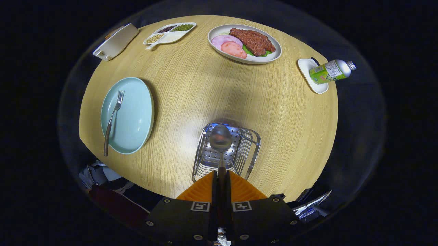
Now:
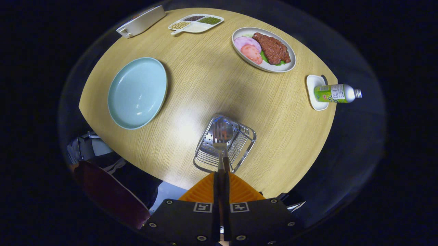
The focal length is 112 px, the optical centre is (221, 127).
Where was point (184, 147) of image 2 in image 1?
[187, 163]
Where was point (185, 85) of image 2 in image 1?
[172, 98]
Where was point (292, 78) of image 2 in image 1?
[283, 65]
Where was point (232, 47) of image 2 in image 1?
[211, 48]
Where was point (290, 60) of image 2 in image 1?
[275, 48]
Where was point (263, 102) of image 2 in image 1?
[260, 98]
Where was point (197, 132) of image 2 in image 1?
[196, 146]
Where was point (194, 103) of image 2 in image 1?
[185, 114]
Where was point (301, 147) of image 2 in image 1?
[314, 137]
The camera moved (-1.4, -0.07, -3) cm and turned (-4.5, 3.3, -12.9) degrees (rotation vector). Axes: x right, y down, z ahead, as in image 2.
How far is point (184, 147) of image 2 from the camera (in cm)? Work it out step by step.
In image 1: (187, 163)
Lens distortion: too large to triangulate
Depth by eye ≈ 26.4 cm
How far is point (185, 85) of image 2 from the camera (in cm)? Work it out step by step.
In image 1: (172, 98)
Lens distortion: too large to triangulate
Depth by eye ≈ 23.6 cm
